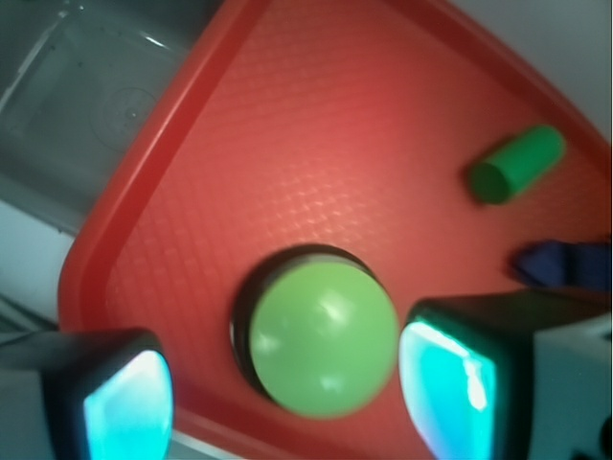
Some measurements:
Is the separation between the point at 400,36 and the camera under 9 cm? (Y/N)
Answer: N
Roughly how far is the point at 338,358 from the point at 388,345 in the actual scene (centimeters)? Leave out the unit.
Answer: 2.6
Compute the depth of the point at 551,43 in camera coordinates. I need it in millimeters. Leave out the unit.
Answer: 204
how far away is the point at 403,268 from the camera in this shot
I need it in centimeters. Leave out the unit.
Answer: 18.9
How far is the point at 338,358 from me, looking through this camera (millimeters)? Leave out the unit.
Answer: 141
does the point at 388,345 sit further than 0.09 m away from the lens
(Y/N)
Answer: Y
